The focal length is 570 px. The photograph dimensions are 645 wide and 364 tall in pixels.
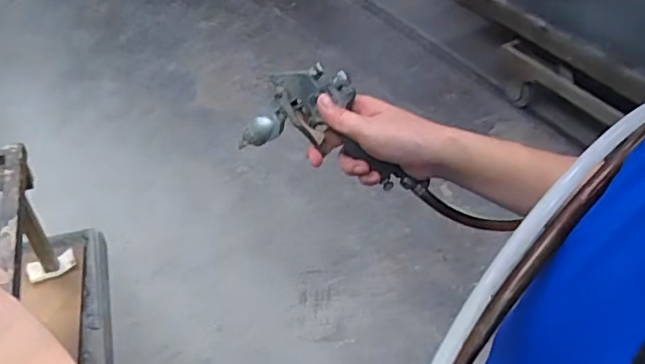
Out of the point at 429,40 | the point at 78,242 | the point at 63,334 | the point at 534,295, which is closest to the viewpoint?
the point at 534,295

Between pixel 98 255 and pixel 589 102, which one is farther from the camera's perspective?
pixel 589 102

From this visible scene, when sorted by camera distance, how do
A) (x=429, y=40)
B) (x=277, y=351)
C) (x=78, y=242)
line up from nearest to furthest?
1. (x=78, y=242)
2. (x=277, y=351)
3. (x=429, y=40)

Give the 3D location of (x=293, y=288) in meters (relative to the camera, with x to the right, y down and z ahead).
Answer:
(-0.091, 0.338, 1.780)

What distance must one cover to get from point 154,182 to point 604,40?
1675 mm

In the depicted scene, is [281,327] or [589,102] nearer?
[281,327]

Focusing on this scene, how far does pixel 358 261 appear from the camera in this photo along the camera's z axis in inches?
72.11

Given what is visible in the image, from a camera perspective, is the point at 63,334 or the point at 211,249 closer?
the point at 63,334

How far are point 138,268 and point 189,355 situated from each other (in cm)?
41.5

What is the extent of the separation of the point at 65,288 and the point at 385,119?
96.1cm

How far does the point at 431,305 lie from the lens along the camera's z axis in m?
1.65

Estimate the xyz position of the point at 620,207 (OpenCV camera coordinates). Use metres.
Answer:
(0.153, 0.013, 0.294)

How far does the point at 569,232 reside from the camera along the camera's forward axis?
1.069 feet

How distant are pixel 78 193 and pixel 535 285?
5.956 ft

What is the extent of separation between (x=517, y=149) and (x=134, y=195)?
166.8cm

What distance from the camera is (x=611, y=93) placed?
192.1 centimetres

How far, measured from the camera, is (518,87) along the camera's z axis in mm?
2389

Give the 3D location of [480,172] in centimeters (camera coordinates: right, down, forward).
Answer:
(14.8, -0.9, 53.5)

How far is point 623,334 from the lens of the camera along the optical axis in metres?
0.26

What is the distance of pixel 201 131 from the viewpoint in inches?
86.54

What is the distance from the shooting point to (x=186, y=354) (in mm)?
1584

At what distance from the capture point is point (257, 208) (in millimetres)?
1987

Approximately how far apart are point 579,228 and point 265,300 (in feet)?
5.06
